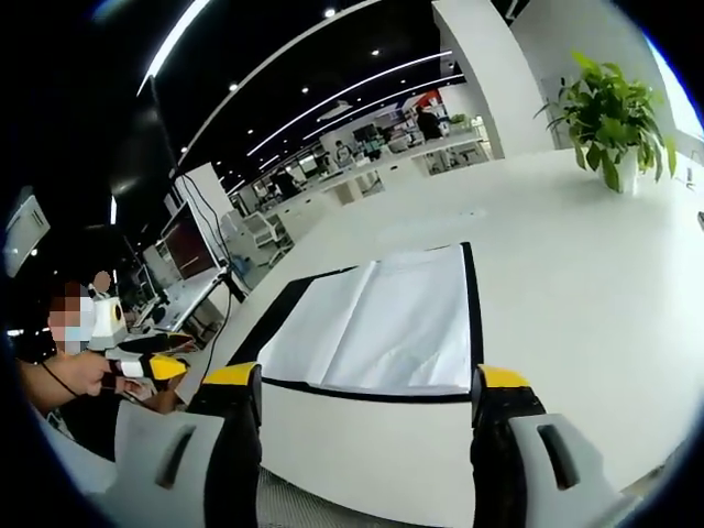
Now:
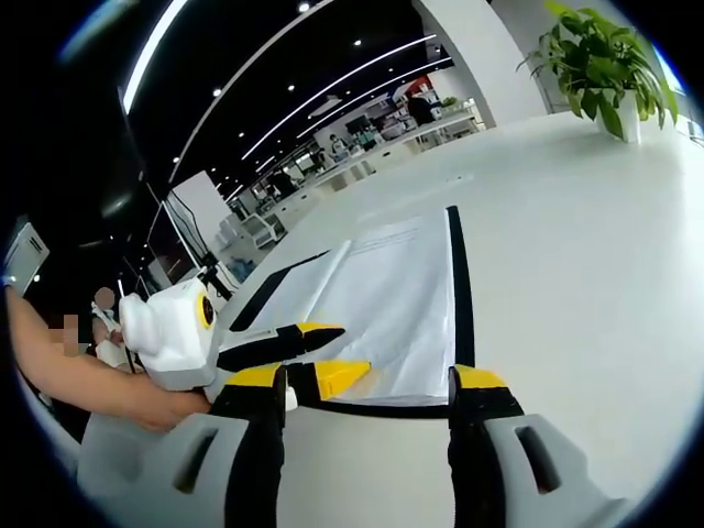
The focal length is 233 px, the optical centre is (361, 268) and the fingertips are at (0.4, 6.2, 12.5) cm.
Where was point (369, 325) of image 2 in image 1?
[402, 336]
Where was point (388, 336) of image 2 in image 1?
[419, 345]
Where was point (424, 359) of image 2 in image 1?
[449, 362]
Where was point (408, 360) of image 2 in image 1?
[438, 362]
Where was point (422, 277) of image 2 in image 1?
[443, 301]
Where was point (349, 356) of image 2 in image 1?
[388, 359]
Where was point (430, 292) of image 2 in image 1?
[450, 313]
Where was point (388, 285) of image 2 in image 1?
[415, 305]
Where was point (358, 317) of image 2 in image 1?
[392, 329]
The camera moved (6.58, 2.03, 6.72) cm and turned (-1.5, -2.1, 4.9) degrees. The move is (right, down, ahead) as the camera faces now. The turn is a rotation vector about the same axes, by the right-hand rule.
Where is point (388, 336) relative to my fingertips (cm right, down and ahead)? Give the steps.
Same point in image 1: (419, 345)
Lens distortion: too large to triangulate
Estimated depth ≈ 19.5 cm
Right of the camera ≈ 2.4 cm
Down from the camera ≈ 5.8 cm
From the fingertips = (right, down, depth) - fingertips = (2.4, 5.8, 19.5) - (0.4, 6.2, 12.5) = (2.0, -0.4, 7.0) cm
Between the fingers? no
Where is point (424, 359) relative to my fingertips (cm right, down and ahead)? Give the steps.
Same point in image 1: (449, 362)
Lens distortion: too large to triangulate
Estimated depth ≈ 15.5 cm
Right of the camera ≈ 4.5 cm
Down from the camera ≈ 6.5 cm
From the fingertips = (right, down, depth) - fingertips = (4.5, 6.5, 15.5) - (0.4, 6.2, 12.5) = (4.1, 0.3, 3.0) cm
Between the fingers? no
